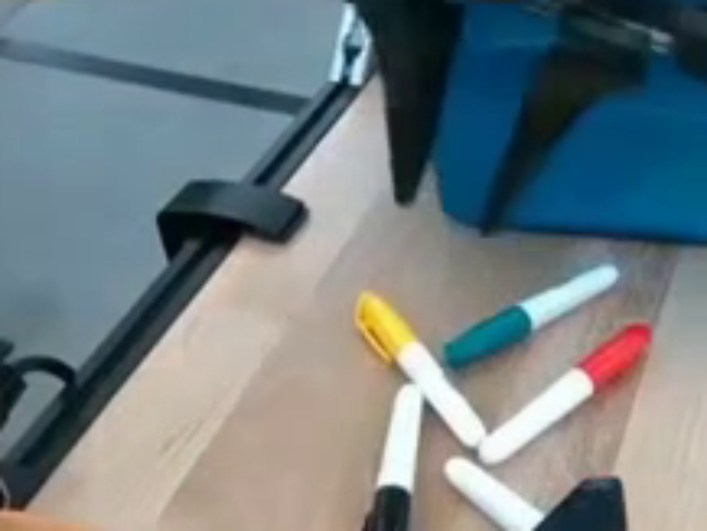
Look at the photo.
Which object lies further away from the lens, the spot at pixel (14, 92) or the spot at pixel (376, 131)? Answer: spot at pixel (14, 92)
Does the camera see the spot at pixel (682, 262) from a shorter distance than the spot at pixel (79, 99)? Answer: yes
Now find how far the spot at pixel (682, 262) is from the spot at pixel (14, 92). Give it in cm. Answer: 201
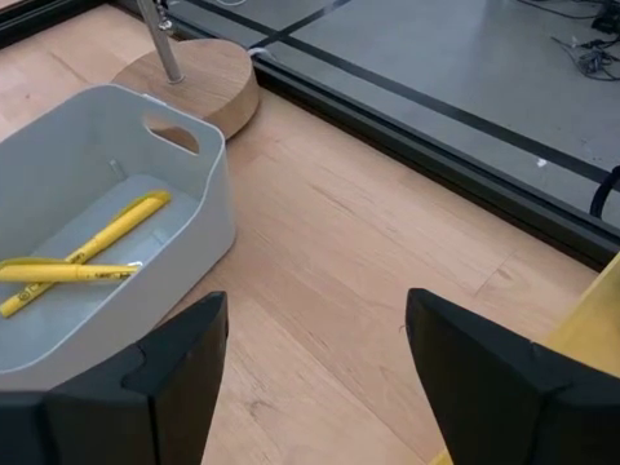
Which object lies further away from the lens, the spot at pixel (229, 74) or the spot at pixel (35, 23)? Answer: spot at pixel (35, 23)
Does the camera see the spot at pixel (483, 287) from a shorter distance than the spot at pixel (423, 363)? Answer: no
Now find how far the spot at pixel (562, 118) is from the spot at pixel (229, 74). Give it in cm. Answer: 174
